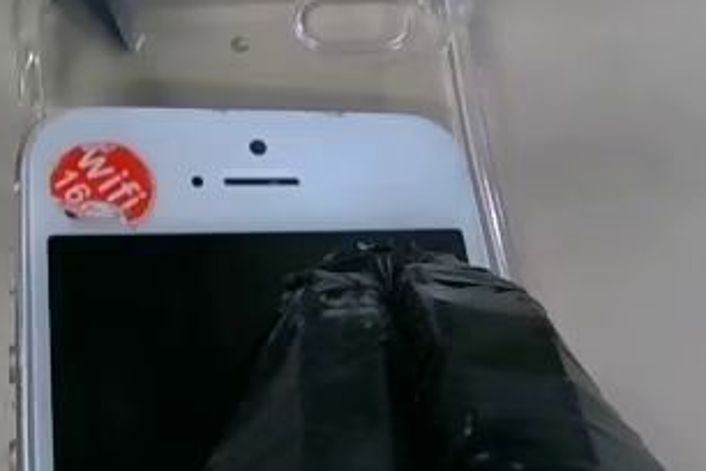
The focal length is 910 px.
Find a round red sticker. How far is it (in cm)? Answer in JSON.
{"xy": [102, 178], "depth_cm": 10.2}
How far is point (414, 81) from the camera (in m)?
0.124
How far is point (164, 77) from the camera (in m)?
0.119
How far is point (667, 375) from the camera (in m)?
0.115
